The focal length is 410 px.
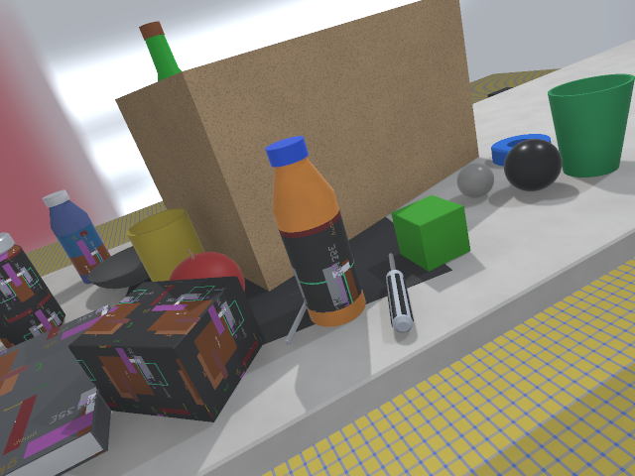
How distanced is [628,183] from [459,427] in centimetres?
94.9

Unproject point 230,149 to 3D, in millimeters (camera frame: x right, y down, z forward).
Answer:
(-79, -81, 376)

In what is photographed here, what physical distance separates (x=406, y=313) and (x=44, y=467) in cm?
27.1

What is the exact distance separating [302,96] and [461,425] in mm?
1089

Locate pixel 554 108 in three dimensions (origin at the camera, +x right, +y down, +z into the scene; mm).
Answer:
(254, -139, 445)

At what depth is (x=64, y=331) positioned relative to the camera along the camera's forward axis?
0.430 metres

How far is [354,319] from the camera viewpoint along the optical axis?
13.64 inches

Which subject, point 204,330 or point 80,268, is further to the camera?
point 80,268

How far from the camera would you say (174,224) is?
42.6cm

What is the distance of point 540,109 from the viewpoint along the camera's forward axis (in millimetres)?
733

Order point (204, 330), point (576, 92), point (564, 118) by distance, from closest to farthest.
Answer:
point (204, 330)
point (564, 118)
point (576, 92)

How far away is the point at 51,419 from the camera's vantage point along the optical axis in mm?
306

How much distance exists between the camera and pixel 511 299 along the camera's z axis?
315mm

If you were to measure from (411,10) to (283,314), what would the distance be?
1.226ft

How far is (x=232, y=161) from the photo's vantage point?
37.9 cm

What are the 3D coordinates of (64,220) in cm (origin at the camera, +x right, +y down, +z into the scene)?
(-34.2, -2.4, 56.2)

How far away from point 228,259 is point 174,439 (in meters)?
0.162

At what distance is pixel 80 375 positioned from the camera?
1.141 ft

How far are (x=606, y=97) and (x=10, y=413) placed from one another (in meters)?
0.598

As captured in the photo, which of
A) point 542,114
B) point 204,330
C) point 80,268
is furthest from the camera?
point 542,114

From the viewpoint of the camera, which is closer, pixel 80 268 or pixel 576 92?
pixel 576 92

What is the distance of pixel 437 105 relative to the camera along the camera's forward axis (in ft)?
1.747

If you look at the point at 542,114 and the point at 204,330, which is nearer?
the point at 204,330
